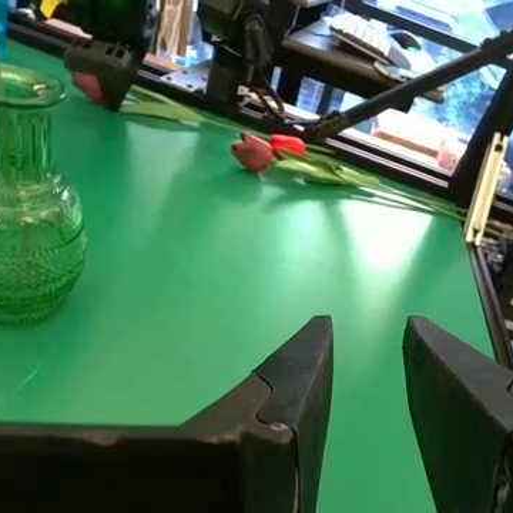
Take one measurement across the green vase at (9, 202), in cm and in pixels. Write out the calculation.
Physical size ≈ 13.7 cm
Edges: (9, 66), (9, 322)
Apparent size = 322 − 66 = 256 px
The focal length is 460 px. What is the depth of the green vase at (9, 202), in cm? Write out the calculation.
Depth = focal length × physical size / apparent size = 460 × 13.7 / 256 = 24.6 cm
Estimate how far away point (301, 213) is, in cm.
49.7
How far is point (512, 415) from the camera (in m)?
0.062
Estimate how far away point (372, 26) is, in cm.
122.2
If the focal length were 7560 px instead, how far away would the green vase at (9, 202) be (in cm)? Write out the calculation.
Depth = focal length × physical size / apparent size = 7560 × 13.7 / 256 = 404.6 cm
